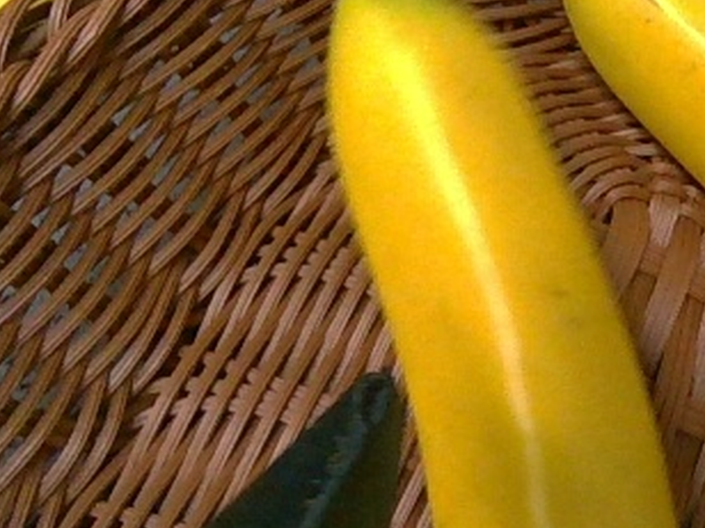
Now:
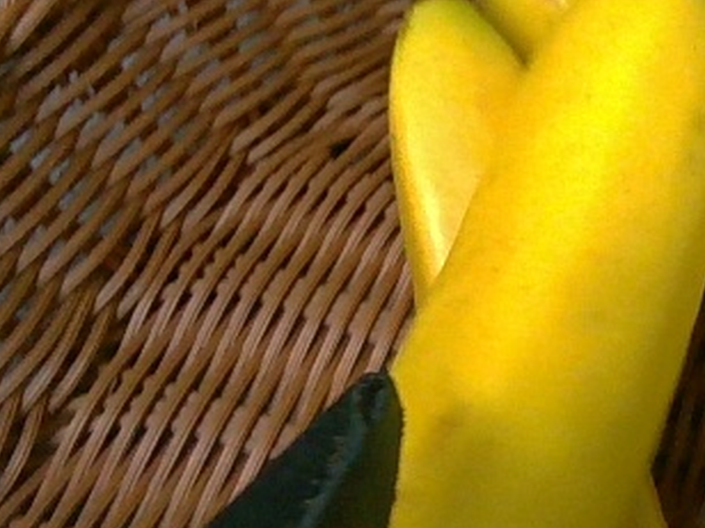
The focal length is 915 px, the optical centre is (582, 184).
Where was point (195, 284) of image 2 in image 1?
[278, 267]
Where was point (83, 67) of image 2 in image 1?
[185, 41]
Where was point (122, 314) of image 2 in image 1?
[203, 295]
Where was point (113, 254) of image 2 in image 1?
[199, 235]
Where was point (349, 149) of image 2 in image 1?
hidden
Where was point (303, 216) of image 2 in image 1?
hidden
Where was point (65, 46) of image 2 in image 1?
[171, 19]
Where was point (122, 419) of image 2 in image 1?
[206, 403]
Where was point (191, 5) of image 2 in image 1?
out of view
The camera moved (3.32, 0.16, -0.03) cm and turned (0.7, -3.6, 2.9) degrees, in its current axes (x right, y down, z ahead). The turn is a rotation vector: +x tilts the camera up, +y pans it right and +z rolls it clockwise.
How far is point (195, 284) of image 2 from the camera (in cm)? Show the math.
In image 1: (278, 267)
Lens distortion: small
With the camera's turn undone = (278, 267) rotated by (-0.7, 3.6, -2.9) degrees = (345, 290)
Parallax in x = 345 − 195 = 150 px
Pixels from centre = 345 − 582 = -237 px
Depth = (focal length × move right − pixels from centre × move ahead) / parallax = (915 × 3.32 − (-237) × (-0.03)) / 150 = (3037.8 − 7.11) / 150 = 3030.69 / 150 = 20.2 cm
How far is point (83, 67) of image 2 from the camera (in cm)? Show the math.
In image 1: (185, 41)
Lens distortion: small
With the camera's turn undone = (185, 41) rotated by (-0.7, 3.6, -2.9) degrees = (246, 74)
Parallax in x = 246 − 83 = 163 px
Pixels from centre = 246 − 582 = -336 px
Depth = (focal length × move right − pixels from centre × move ahead) / parallax = (915 × 3.32 − (-336) × (-0.03)) / 163 = (3037.8 − 10.08) / 163 = 3027.72 / 163 = 18.6 cm
